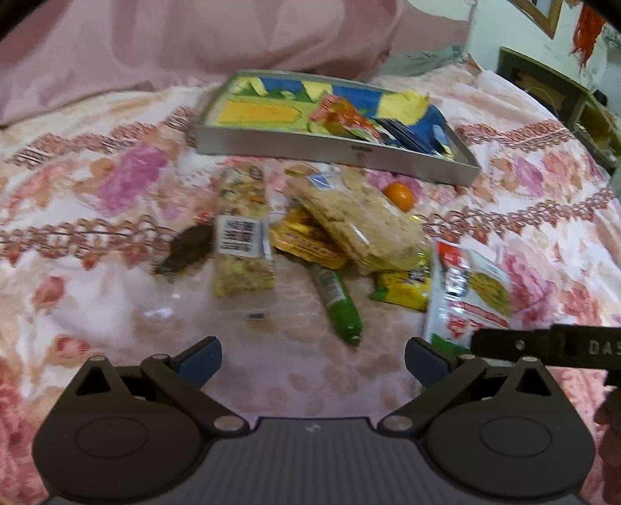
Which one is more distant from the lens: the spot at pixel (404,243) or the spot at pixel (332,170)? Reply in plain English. My answer is the spot at pixel (332,170).
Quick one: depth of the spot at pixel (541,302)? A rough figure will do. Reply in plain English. Roughly 23 cm.
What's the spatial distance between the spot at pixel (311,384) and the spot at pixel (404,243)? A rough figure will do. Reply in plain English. I get 12 cm.
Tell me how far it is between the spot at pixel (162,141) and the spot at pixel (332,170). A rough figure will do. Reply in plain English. Straight line: 19 cm.
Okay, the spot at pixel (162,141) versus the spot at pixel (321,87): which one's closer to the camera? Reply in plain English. The nearer one is the spot at pixel (162,141).
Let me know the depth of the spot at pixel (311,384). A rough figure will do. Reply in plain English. About 16 cm.
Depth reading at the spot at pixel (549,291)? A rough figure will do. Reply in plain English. About 24 cm.
